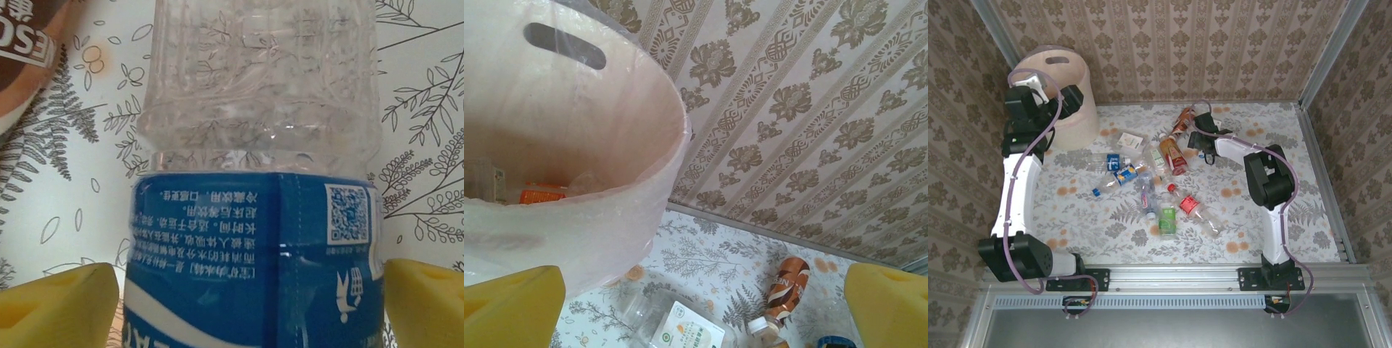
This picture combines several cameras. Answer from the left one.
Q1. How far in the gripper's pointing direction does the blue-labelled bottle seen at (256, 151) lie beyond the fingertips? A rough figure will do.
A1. 4 cm.

